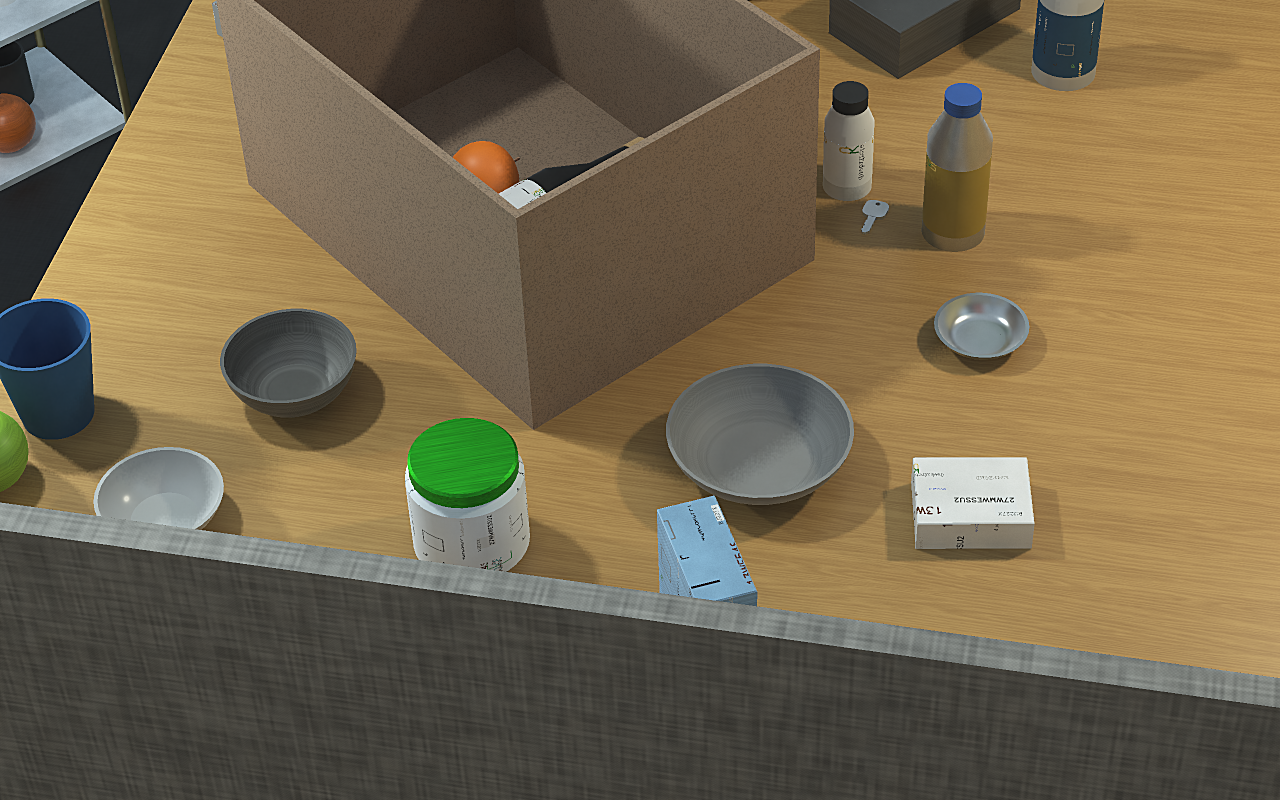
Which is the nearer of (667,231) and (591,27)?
(667,231)

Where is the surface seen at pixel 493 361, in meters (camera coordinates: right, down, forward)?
(-0.115, -0.030, 2.053)

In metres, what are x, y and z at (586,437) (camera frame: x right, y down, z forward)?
(-0.042, 0.029, 2.049)

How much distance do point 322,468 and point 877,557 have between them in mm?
436

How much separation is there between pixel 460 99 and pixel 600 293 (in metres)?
0.403

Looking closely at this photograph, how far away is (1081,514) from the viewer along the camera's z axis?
197.7cm

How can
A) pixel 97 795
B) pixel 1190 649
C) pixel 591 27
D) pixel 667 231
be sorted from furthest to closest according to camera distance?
1. pixel 591 27
2. pixel 667 231
3. pixel 1190 649
4. pixel 97 795

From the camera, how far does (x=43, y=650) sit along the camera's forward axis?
1.551 metres

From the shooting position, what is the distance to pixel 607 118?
7.626 feet

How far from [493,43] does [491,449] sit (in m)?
0.590

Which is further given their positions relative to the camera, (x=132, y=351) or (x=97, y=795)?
(x=132, y=351)

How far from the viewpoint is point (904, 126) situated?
2310 mm

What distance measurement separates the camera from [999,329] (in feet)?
6.945

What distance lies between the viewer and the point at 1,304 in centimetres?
334.9

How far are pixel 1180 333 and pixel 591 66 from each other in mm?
572

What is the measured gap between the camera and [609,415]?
206.6 centimetres

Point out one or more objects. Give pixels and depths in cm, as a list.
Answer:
- bowl (161, 488): 201.5 cm

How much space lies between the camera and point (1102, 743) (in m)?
1.412
